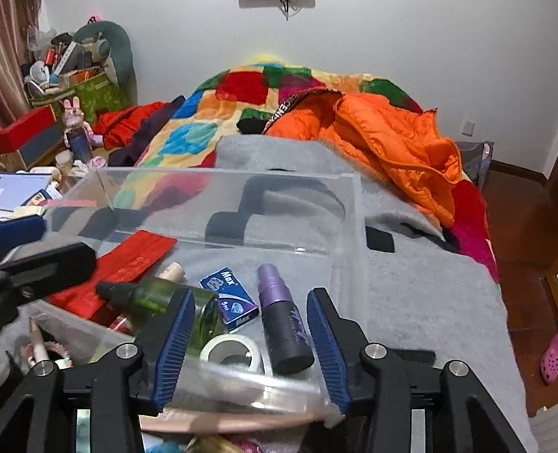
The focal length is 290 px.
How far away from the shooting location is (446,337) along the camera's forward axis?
185mm

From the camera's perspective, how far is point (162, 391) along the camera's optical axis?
0.065m

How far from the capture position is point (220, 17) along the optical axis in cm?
133.2

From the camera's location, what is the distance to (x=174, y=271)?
227 millimetres

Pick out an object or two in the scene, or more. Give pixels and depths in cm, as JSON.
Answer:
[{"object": "blue box", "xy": [230, 293], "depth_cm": 21.6}]

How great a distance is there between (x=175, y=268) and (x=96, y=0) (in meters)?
2.111

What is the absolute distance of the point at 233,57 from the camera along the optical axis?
59.23 inches

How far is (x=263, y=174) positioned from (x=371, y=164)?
0.865 feet

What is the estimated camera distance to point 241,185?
23.6 centimetres

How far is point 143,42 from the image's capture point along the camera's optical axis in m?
1.428

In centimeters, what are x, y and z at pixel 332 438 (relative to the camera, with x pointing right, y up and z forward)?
(3.7, -12.9, 14.2)

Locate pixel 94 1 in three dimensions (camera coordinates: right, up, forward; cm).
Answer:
(-117.2, 151.4, 118.5)

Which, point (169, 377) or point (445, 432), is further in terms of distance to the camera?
point (169, 377)

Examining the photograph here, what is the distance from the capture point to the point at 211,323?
178 millimetres

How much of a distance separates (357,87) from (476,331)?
825 millimetres

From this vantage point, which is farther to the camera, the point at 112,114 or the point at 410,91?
the point at 410,91

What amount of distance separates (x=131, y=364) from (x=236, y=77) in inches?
34.17

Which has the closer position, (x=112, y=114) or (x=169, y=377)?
(x=169, y=377)
